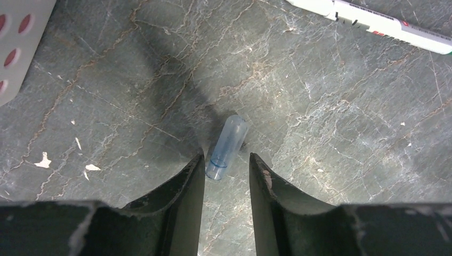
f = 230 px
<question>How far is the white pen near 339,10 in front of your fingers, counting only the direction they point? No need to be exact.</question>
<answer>5 cm</answer>
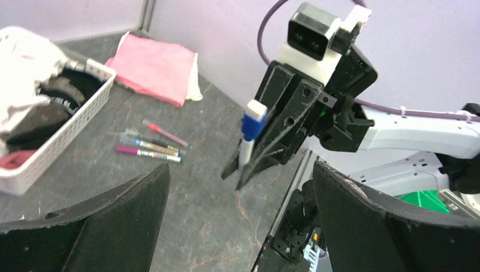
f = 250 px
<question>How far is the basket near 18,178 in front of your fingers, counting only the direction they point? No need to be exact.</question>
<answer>9 cm</answer>
